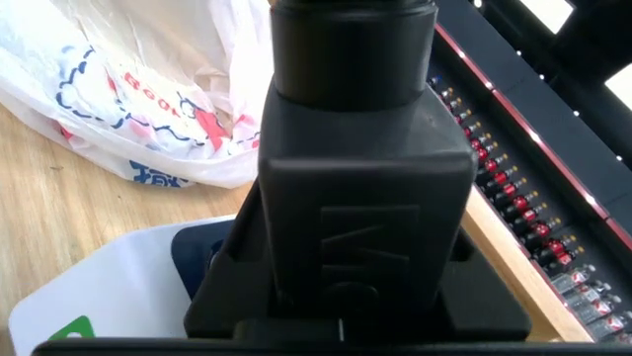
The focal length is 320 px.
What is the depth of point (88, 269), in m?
0.098
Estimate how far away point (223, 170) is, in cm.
21.9
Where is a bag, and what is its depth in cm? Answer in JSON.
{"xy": [134, 77], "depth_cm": 26.7}
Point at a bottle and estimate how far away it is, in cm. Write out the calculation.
Location: (518, 206)
Opposite edges: (505, 218), (531, 192)
Size in pixels = √((531 - 505)² + (218 - 192)²) = 37 px
Real size ≈ 21.1 cm
Distance = focal length × real size / size in pixels = 320 × 21.1 / 37 = 182.5 cm
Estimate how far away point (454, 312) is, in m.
0.066
